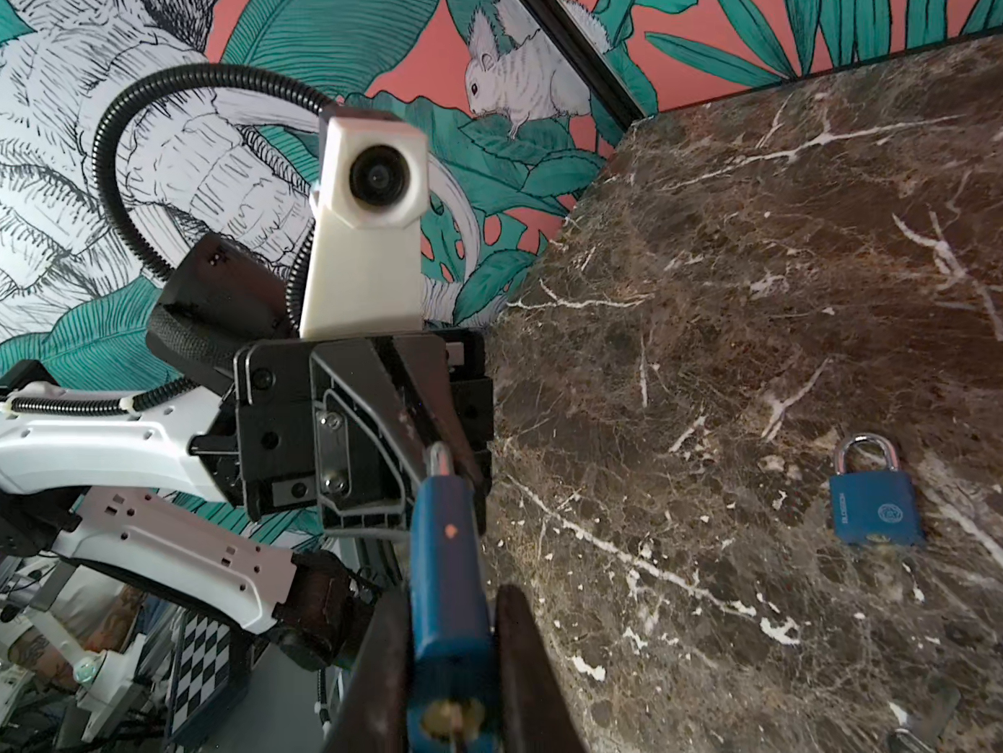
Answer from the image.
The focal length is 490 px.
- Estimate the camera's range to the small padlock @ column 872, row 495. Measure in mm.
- 277 millimetres.
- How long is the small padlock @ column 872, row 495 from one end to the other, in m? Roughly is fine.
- 0.06 metres.
